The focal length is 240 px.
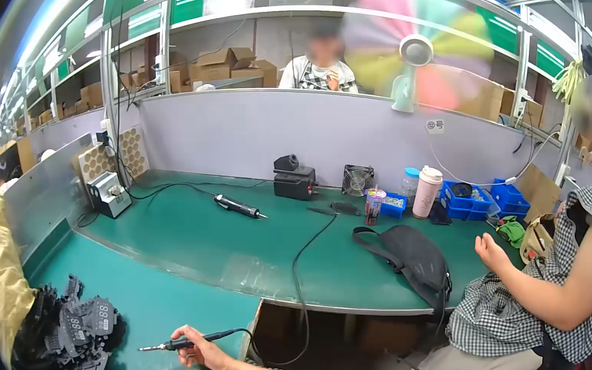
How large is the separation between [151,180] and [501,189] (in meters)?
1.699

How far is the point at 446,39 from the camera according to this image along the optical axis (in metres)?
0.431

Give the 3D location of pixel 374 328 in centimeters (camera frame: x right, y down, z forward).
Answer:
(30.3, 57.6, 77.9)

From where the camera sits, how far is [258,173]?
1.091m

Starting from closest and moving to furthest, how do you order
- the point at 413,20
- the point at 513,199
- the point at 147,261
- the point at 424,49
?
1. the point at 413,20
2. the point at 424,49
3. the point at 147,261
4. the point at 513,199

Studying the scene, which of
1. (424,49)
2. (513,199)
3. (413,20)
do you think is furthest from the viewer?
(513,199)

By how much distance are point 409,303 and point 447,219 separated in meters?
0.463

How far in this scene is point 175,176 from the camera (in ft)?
3.572

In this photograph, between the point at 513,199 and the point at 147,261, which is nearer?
the point at 147,261

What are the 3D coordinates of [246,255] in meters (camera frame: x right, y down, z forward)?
(-0.148, 0.204, 0.655)

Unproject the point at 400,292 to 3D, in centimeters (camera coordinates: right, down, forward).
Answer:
(27.2, 28.5, 53.0)

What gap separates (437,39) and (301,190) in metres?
0.704

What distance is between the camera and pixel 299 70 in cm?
136.3

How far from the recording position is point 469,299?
42.4cm

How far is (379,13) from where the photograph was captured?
1.505 feet

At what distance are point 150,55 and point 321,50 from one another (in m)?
3.439

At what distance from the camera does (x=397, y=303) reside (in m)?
0.499

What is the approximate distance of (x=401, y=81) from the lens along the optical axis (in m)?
0.688

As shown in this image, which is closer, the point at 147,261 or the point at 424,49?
the point at 424,49

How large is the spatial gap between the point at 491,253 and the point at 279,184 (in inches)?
29.86

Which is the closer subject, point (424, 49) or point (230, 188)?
point (424, 49)

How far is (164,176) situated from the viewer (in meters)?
1.075

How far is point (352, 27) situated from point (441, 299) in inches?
31.90
